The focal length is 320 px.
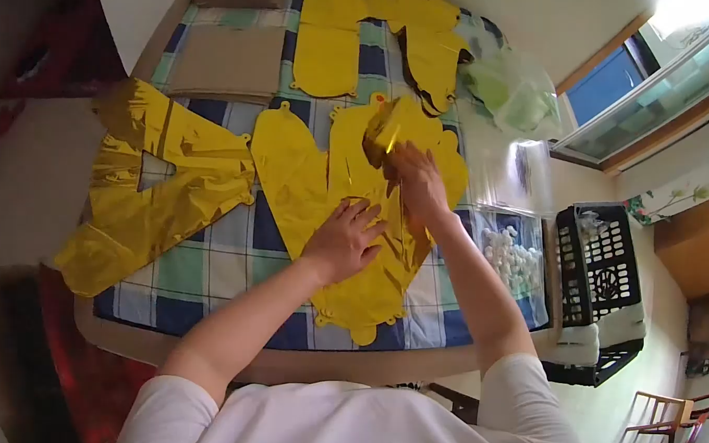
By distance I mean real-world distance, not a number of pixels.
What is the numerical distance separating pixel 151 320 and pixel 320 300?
25.5 cm

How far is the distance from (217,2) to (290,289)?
0.60 m

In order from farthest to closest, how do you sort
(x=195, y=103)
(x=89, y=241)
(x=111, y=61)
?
1. (x=111, y=61)
2. (x=195, y=103)
3. (x=89, y=241)

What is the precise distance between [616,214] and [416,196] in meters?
0.67

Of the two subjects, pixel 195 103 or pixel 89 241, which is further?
pixel 195 103

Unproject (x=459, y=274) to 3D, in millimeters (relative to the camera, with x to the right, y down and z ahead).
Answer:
(148, 77, 432)

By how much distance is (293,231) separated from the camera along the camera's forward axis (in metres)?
0.47

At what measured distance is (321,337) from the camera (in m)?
0.44

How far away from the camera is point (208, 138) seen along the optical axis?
46.2cm

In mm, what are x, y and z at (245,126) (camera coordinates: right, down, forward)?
(-178, -152, 484)

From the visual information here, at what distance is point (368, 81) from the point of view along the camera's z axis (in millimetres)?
578

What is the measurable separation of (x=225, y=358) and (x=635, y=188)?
278.9cm

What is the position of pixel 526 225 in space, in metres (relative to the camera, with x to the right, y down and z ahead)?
(0.359, 0.015, 0.606)

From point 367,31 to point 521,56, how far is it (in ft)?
1.14

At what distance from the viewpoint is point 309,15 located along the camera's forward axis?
0.59 m

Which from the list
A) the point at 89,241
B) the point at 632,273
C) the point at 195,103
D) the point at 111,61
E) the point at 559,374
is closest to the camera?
the point at 89,241

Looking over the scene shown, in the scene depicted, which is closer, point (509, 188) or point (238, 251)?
point (238, 251)

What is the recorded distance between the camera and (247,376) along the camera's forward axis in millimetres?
403

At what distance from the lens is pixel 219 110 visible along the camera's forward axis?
479 mm

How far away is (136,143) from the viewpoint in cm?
42.9

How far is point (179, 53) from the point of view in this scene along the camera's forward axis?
48.2cm

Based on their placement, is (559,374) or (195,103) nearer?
(195,103)

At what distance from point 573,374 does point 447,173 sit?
21.66 inches
